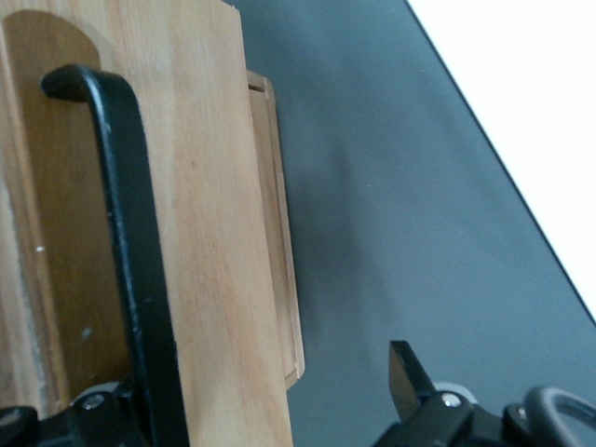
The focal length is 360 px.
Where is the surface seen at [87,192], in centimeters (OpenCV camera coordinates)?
(-7.9, -1.2, 13.0)

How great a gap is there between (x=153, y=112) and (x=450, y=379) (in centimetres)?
34.2

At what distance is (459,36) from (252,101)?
197mm

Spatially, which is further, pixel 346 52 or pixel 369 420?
pixel 369 420

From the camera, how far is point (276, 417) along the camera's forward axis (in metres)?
0.20

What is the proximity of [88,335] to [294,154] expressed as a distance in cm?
30.0

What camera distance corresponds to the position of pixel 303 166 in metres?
0.39

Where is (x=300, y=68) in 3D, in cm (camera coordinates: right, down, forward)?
(-0.2, -16.3, 37.5)

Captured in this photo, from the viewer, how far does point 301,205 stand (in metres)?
0.40

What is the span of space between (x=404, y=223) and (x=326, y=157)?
0.10 m

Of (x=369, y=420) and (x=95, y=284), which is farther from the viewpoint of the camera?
(x=369, y=420)

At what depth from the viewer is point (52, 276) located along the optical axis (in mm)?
120

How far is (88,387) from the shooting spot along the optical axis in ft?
0.41

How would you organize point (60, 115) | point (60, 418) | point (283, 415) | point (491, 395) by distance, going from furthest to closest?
1. point (491, 395)
2. point (283, 415)
3. point (60, 115)
4. point (60, 418)

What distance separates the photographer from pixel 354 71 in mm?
344

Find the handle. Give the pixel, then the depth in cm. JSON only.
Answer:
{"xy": [130, 242], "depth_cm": 10.2}

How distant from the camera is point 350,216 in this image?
37.1 centimetres

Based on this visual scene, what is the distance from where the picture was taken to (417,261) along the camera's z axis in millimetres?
341
